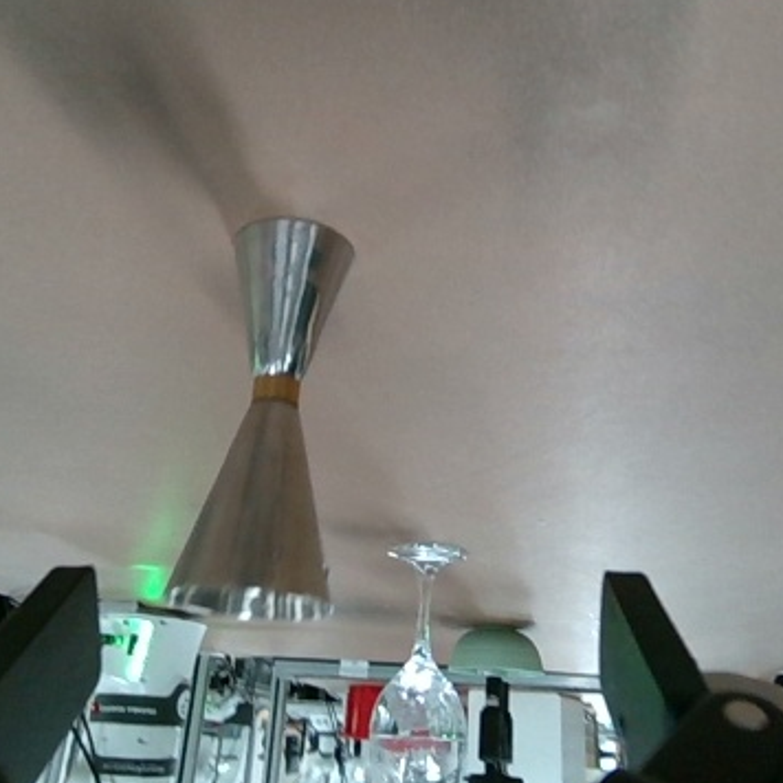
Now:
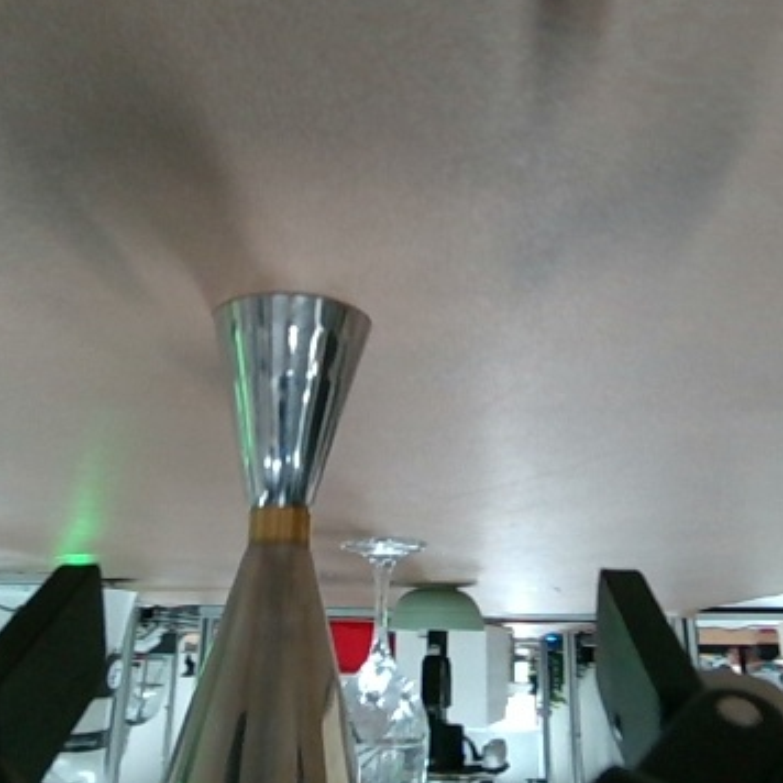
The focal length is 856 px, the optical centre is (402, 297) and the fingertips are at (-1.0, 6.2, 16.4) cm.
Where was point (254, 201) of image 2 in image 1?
[247, 111]
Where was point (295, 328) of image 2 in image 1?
[295, 245]
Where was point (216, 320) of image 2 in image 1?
[235, 247]
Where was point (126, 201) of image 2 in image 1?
[140, 108]
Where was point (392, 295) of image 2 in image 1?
[384, 220]
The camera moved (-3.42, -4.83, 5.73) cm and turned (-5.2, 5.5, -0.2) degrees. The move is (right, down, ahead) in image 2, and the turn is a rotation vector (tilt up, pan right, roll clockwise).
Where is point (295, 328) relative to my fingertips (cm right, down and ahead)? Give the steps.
Same point in image 1: (295, 245)
Lens distortion: small
Corrected for the turn = (295, 245) rotated by (5.2, -5.5, 0.2) degrees = (209, 164)
Shift in y = 164 - 328 = -164 px
Pixels from centre = 164 - 297 = -133 px
Depth = (focal length * move down - pixels from centre * move ahead) / shift = (856 * (-4.83) - (-133) * 5.73) / (-164) = (-4134.48 - (-762.09)) / (-164) = -3372.39 / (-164) = 20.6 cm
Right of the camera = (x - centre x) * depth / focal length = (295 - 402) * 20.6 / 856 = -2.6 cm
Down from the camera = (y - centre y) * depth / focal length = (328 - 297) * 20.6 / 856 = 0.7 cm
From the fingertips = (right, down, depth) - fingertips = (-2.6, 0.7, 20.6) - (-1.0, 6.2, 16.4) = (-1.6, -5.5, 4.2) cm
Would closing now pinch that exact spot? no
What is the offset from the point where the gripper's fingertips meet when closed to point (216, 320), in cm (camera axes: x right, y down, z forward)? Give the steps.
Same point in image 1: (235, 247)
Lens distortion: small
Corrected for the turn = (235, 247) rotated by (5.2, -5.5, 0.2) degrees = (146, 165)
Shift in y = 165 - 320 = -155 px
Pixels from centre = 165 - 297 = -132 px
Depth = (focal length * move down - pixels from centre * move ahead) / shift = (856 * (-4.83) - (-132) * 5.73) / (-155) = (-4134.48 - (-756.36)) / (-155) = -3378.12 / (-155) = 21.8 cm
Right of the camera = (x - centre x) * depth / focal length = (216 - 402) * 21.8 / 856 = -4.7 cm
Down from the camera = (y - centre y) * depth / focal length = (320 - 297) * 21.8 / 856 = 0.6 cm
From the fingertips = (right, down, depth) - fingertips = (-4.7, 0.6, 21.8) - (-1.0, 6.2, 16.4) = (-3.7, -5.6, 5.4) cm
Would closing now pinch that exact spot? no
